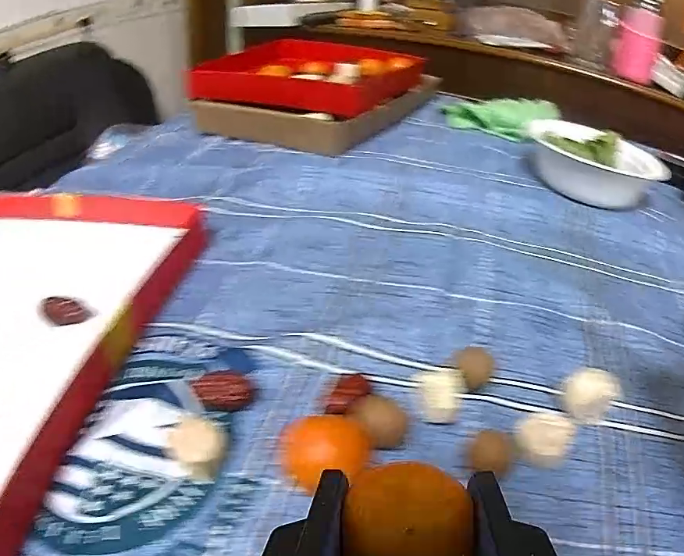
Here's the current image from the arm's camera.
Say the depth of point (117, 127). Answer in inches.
39.3 inches.

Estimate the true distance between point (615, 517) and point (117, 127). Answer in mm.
They're about 1150 millimetres apart.

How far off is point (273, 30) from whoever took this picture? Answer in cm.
110.4 centimetres.

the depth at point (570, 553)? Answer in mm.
I'd say 151 millimetres.

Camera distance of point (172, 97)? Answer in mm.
It's roughly 1539 millimetres from the lens.

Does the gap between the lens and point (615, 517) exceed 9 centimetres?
yes

